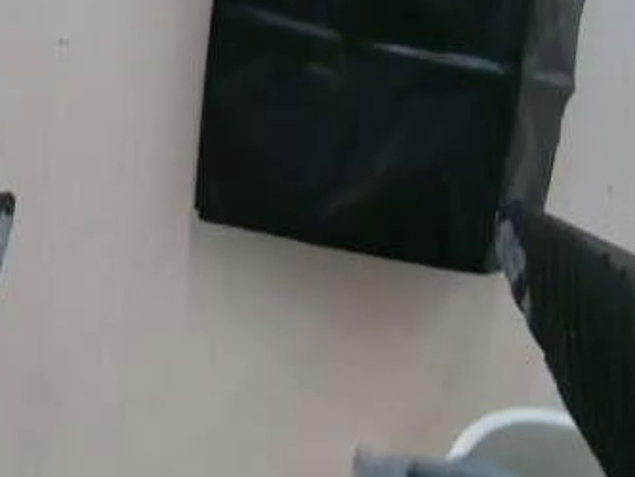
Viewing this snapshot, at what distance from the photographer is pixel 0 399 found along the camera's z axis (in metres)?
0.51

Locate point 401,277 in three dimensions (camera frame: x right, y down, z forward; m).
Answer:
(0.074, 0.027, 0.598)

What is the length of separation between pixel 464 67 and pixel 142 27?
0.24 metres

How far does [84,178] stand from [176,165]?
0.248 ft

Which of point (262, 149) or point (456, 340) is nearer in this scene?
point (262, 149)

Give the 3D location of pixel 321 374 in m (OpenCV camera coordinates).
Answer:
(0.001, 0.098, 0.605)

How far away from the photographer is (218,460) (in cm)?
60.2

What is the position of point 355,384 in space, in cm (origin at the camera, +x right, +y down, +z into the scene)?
(3.4, 10.6, 62.0)

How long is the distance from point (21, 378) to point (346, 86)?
1.103ft

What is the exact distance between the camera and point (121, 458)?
56.8cm

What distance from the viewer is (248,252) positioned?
0.54 metres

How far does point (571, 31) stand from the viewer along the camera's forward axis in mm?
521

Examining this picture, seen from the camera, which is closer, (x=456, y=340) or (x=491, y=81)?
(x=491, y=81)

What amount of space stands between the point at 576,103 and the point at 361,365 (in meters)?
0.26

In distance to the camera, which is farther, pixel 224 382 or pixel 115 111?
pixel 224 382

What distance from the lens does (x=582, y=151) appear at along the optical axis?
0.61 meters

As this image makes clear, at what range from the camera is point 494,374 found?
2.182 feet

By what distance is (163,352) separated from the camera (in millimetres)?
547

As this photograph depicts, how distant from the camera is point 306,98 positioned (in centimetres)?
47.7

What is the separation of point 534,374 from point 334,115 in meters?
0.33

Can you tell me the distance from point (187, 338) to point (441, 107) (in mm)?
260
